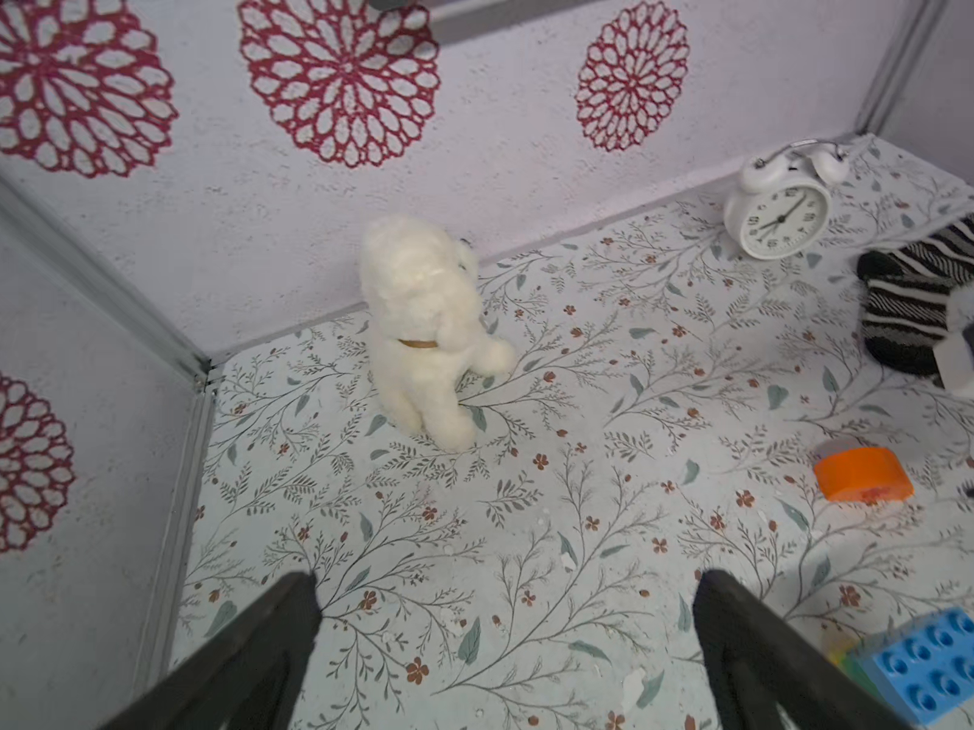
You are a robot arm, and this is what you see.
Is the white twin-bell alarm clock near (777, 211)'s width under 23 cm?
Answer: Yes.
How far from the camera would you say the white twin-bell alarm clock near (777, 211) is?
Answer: 49.0 cm.
